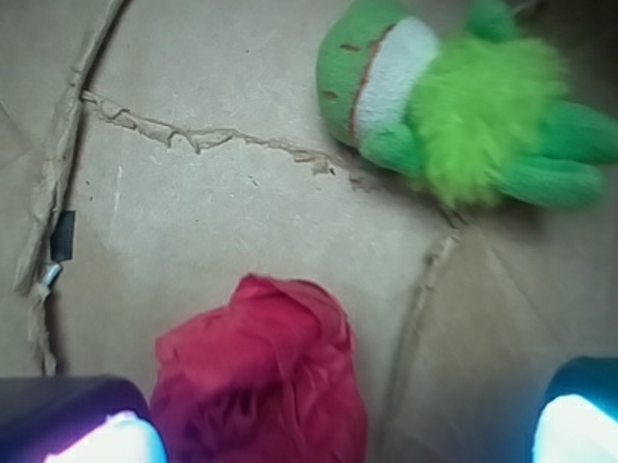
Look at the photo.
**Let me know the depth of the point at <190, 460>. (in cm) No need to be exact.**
About 11 centimetres

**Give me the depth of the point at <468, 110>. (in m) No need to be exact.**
About 0.11 metres

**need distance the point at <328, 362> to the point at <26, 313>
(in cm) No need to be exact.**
About 9 centimetres

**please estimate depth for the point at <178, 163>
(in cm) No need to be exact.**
About 14 centimetres

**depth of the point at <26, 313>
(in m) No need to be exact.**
About 0.14 metres

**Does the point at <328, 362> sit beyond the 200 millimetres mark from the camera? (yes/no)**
No

